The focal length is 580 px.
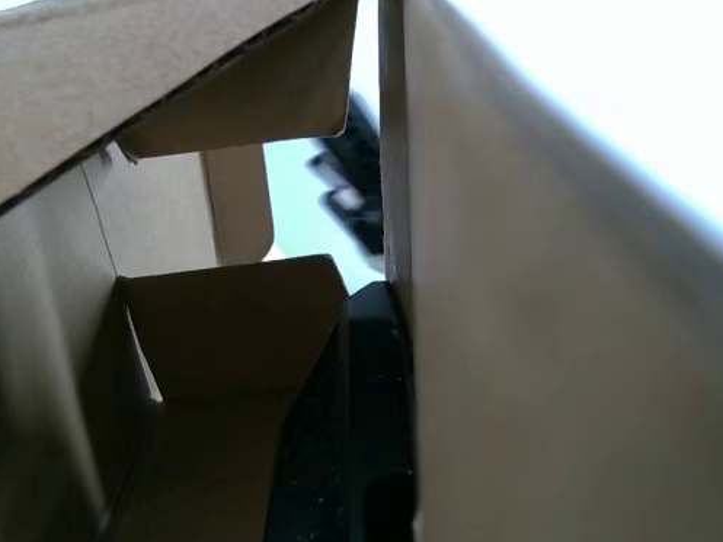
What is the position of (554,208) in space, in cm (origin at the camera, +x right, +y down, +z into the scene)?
(1.9, -0.6, 5.6)

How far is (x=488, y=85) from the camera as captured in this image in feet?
0.217

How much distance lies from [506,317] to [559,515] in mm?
21

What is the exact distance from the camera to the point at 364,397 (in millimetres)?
70

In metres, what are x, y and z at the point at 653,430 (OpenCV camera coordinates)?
(0.024, 0.013, 0.047)

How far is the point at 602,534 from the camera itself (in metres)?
0.054

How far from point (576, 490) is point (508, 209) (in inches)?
1.16

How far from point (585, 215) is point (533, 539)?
3.7 cm

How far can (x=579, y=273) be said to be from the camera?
0.174ft

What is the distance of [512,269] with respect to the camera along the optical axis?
6.4 cm

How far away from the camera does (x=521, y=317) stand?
0.208 feet

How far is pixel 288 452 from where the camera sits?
6.4cm

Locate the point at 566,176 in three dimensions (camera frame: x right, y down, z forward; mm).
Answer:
(20, -9, 55)

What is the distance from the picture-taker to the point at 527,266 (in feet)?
0.201

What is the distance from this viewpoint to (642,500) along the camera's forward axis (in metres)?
0.050

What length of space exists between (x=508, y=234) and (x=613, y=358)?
1.9cm

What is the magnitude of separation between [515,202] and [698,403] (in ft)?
0.089
